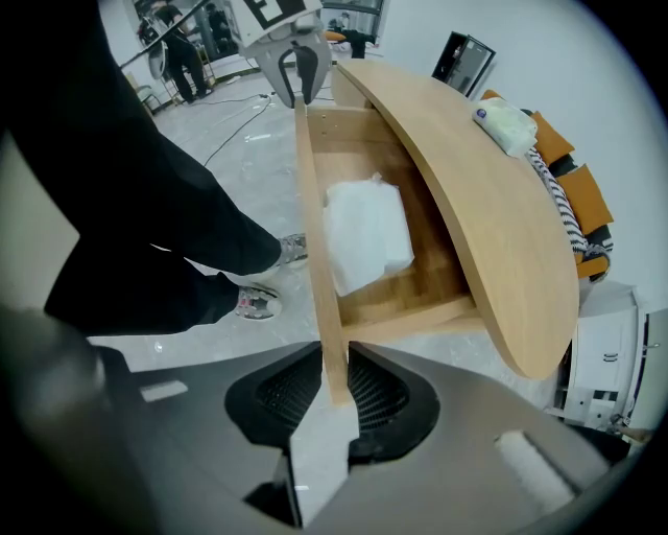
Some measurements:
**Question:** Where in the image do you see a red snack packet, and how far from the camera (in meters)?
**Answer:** No red snack packet in view, so I can't say.

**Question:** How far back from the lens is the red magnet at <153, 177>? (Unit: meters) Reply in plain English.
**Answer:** I can't spot any red magnet.

**Question:** The white packet at <365, 235> to the spot at <210, 302>, how far? (Unit: meters) Reply in plain English.
**Answer:** Straight-line distance, the white packet at <365, 235> to the spot at <210, 302>: 0.417 metres.

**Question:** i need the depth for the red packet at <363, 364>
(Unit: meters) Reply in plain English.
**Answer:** I can't tell, because I don't see any red packet.

